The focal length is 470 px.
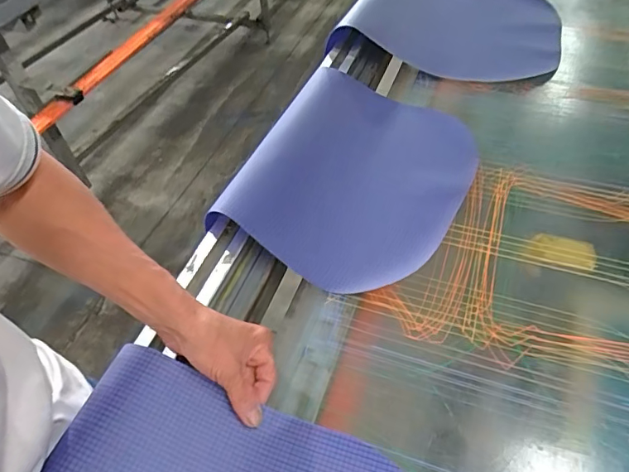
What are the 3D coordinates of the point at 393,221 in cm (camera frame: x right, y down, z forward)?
(10.0, -1.8, 59.0)

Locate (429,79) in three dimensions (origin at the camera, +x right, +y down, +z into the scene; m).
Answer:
(0.196, -0.267, 0.799)

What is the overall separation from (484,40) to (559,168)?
37.4 cm

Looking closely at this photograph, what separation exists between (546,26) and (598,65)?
14.6 cm

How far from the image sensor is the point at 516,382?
45.3cm

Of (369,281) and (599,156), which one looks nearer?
(369,281)

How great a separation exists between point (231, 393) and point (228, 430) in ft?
0.111

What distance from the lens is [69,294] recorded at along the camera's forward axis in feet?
4.608

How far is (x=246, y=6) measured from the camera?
7.647ft

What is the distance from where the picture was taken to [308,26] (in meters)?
2.344

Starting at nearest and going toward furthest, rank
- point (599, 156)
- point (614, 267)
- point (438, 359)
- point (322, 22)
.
point (438, 359), point (614, 267), point (599, 156), point (322, 22)

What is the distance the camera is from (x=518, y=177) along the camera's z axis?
626 mm

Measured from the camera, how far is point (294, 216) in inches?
23.15

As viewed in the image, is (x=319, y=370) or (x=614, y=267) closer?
(x=319, y=370)

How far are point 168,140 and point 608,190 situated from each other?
1.618 metres

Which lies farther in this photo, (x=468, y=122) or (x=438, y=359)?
(x=468, y=122)

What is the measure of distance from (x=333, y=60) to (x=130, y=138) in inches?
51.02

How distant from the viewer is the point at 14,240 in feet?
1.340

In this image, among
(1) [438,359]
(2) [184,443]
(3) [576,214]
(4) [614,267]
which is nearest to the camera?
(2) [184,443]

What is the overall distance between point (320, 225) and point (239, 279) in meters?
0.118

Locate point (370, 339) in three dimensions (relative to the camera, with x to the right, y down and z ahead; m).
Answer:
(0.059, 0.108, 0.494)

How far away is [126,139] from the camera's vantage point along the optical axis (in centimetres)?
188.1

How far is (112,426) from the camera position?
15.86 inches
